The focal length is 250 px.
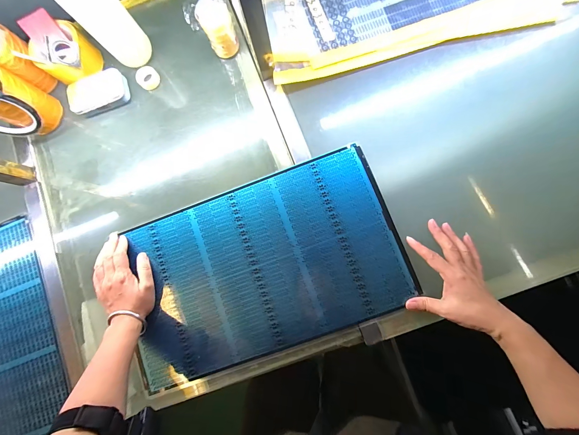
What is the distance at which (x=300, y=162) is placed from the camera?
440 millimetres

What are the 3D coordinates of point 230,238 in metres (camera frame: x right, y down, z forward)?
(-0.104, 0.036, 0.433)

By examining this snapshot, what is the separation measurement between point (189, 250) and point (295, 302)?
0.207m

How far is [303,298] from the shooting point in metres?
0.408

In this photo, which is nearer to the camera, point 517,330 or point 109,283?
point 517,330

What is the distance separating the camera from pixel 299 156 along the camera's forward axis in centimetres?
44.2

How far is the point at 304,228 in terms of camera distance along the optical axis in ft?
1.387

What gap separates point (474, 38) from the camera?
17.46 inches

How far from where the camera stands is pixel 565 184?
476 millimetres

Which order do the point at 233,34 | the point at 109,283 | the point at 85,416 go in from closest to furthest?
the point at 85,416
the point at 109,283
the point at 233,34

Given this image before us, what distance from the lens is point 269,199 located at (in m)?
0.435

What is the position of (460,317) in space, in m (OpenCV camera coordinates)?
(0.233, 0.135, 0.337)

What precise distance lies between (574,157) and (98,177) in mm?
927

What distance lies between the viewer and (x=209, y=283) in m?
0.430

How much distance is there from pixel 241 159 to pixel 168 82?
231 millimetres

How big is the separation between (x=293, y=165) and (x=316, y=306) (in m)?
0.244

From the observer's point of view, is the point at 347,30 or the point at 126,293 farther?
the point at 347,30

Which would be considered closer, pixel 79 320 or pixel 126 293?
pixel 126 293

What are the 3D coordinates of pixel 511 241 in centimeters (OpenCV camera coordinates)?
(44.8, 4.8, 50.0)

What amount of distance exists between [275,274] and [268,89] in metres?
0.338

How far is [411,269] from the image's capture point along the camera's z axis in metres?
0.400

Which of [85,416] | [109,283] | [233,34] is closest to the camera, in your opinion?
[85,416]

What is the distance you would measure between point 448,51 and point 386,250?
1.229 ft
